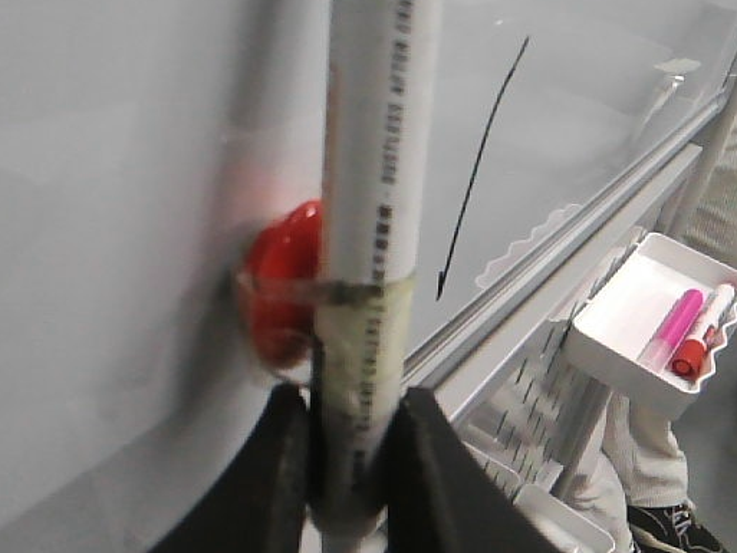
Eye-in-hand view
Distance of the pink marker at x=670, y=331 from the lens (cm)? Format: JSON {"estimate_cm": 52.9}
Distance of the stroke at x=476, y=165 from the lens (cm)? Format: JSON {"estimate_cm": 19.8}
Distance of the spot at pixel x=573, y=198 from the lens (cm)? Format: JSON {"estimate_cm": 31.6}
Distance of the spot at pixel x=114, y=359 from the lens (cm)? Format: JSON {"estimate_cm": 10.7}
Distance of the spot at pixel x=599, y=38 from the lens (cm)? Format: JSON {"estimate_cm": 24.0}
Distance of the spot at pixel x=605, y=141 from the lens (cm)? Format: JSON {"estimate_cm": 31.8}
